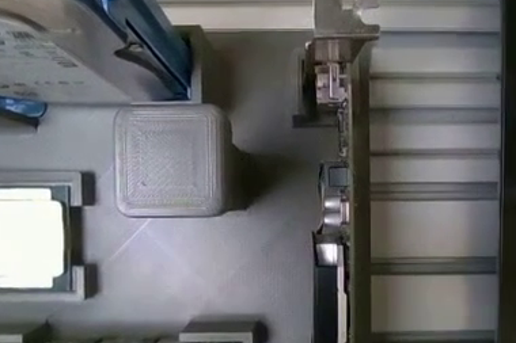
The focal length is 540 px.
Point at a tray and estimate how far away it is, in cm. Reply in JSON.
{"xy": [238, 286], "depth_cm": 27.7}
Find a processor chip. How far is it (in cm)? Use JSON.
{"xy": [23, 237], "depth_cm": 26.0}
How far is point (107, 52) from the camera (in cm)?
18.4
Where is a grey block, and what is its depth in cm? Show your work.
Position in the image: (170, 159)
Opposite edges: (114, 160), (230, 160)
Apparent span = 230 - 114 = 116 px
Real span ≈ 2.9 cm
Distance from the camera = focal length × real span / apparent span = 540 × 2.9 / 116 = 13.5 cm
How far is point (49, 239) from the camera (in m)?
0.260
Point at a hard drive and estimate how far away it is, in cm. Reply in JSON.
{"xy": [6, 22], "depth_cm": 15.8}
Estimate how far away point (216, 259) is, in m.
0.276
